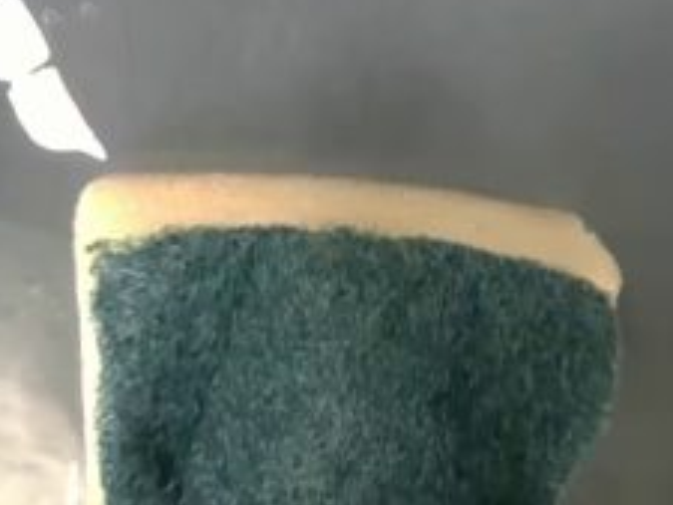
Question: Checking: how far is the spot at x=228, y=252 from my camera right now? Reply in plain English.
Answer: The distance between the lens and the spot at x=228, y=252 is 84 mm.

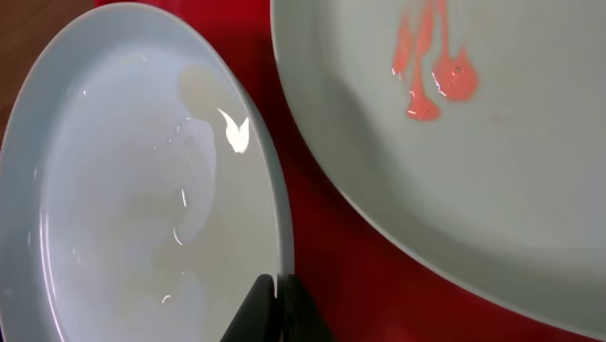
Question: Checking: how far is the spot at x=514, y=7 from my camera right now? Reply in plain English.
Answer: The distance between the lens and the spot at x=514, y=7 is 106 mm.

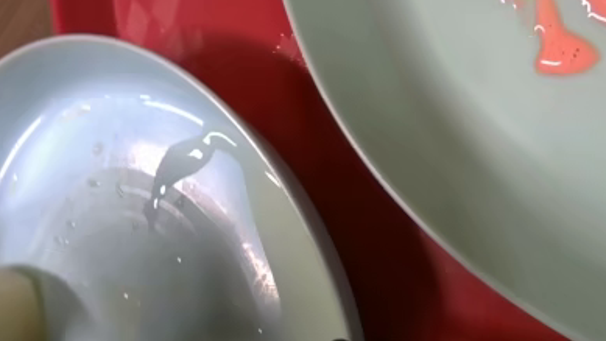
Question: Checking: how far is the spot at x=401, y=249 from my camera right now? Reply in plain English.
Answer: The distance between the lens and the spot at x=401, y=249 is 107 mm.

